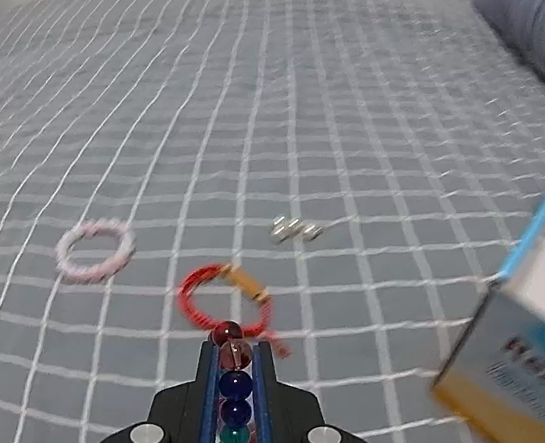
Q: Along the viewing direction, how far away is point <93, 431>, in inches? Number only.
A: 8.7
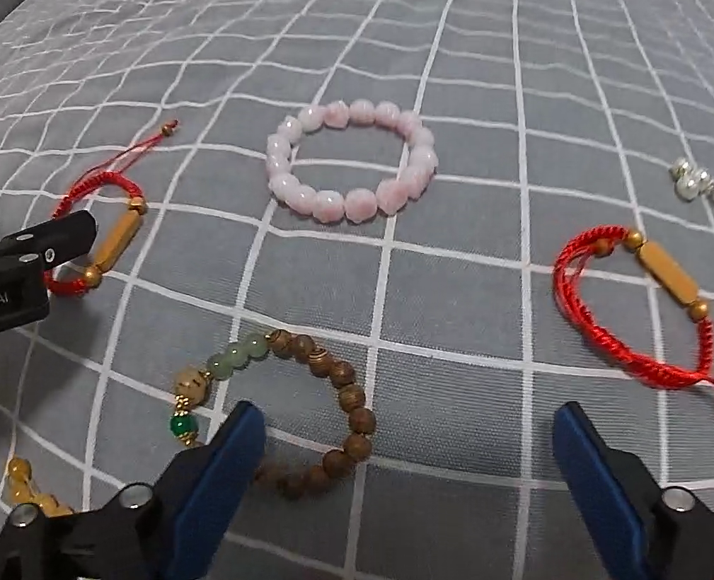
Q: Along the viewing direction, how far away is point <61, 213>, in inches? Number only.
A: 7.0
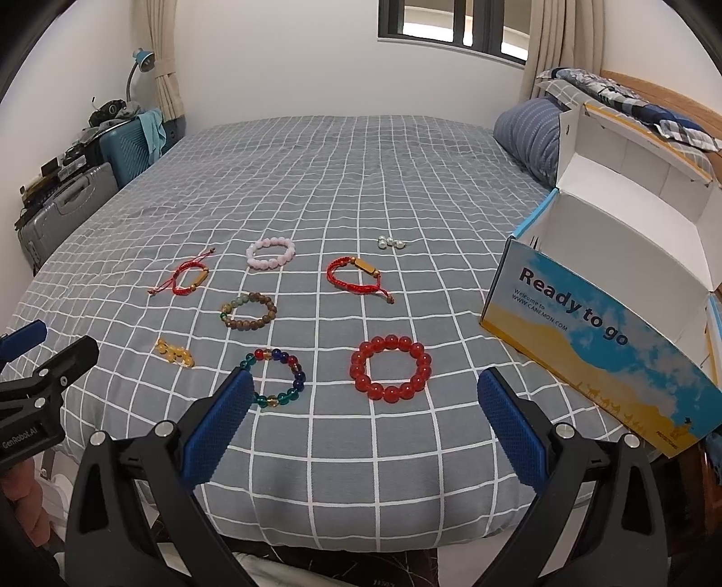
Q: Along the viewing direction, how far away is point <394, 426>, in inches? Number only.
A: 8.0
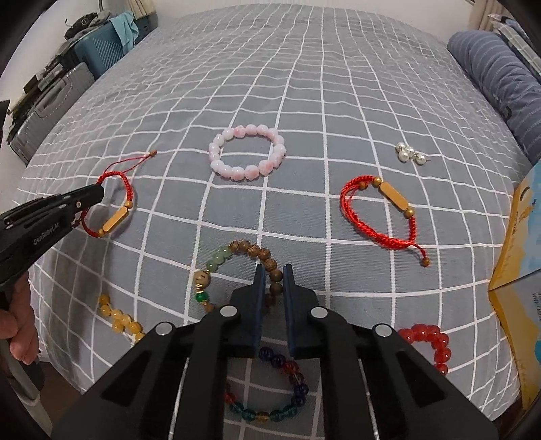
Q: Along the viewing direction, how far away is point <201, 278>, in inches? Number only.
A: 5.3
